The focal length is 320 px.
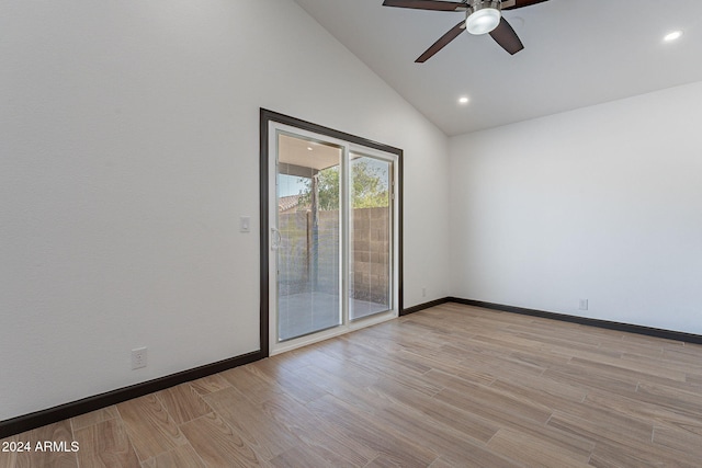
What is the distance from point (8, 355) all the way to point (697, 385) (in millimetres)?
4442

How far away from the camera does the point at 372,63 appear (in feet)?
12.0

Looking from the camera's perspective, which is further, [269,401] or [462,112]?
[462,112]

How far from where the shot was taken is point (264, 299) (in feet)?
9.16

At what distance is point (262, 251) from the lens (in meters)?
2.79

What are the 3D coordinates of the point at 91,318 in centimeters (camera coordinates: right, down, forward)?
(-162, 53, 197)

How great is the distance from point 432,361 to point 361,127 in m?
2.59

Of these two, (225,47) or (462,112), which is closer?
(225,47)

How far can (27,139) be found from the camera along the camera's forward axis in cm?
179

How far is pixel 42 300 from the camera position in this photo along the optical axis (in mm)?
1825

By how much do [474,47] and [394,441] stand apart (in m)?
3.42

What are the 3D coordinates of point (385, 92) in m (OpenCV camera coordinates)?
(0.43, -1.78, 3.98)

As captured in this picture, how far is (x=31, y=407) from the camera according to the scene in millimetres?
1799

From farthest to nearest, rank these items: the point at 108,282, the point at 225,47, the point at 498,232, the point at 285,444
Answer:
the point at 498,232
the point at 225,47
the point at 108,282
the point at 285,444

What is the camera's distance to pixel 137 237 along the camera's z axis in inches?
84.6

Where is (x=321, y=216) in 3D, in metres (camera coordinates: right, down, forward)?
(-0.31, -0.19, 3.35)

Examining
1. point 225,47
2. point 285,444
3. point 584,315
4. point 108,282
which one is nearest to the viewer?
point 285,444

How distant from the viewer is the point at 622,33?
2.73 m

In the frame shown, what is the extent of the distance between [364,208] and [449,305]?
2.16m

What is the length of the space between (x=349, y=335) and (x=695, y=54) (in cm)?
416

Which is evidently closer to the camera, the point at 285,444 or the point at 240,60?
the point at 285,444

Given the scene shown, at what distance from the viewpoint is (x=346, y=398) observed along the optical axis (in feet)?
6.95

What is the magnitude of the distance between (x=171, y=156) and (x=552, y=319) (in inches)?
179
